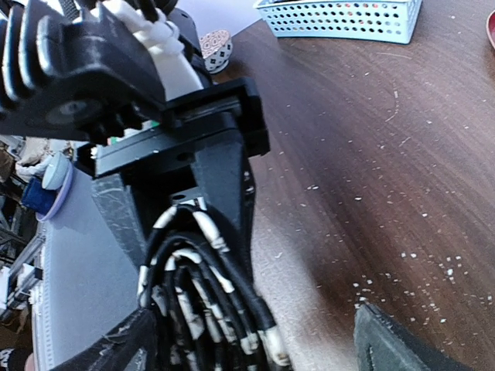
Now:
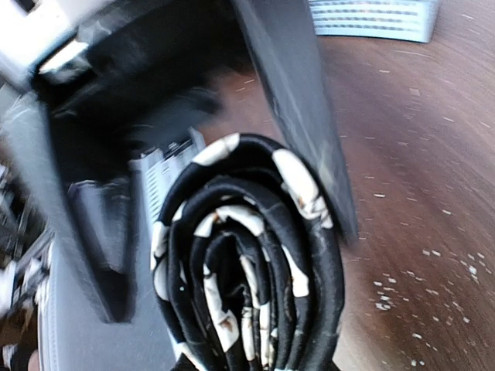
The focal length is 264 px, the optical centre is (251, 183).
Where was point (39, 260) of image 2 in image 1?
[32, 265]
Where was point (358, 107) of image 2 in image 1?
[339, 110]
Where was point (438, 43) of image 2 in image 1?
[422, 44]
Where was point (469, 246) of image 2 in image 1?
[447, 249]
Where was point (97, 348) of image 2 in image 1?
hidden
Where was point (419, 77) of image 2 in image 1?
[401, 79]
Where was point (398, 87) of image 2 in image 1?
[379, 90]
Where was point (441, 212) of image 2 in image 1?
[418, 215]
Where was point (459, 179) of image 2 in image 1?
[437, 182]
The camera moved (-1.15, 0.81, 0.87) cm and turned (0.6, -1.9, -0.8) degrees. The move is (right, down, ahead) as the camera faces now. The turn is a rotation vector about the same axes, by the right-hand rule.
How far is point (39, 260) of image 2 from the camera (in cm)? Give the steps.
Same point in image 1: (32, 265)
Lens distortion: too large to triangulate
Estimated depth ≈ 54.1 cm
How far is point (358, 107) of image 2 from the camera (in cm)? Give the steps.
Same point in image 1: (339, 110)
Lens distortion: too large to triangulate
Estimated depth ≈ 31.1 cm
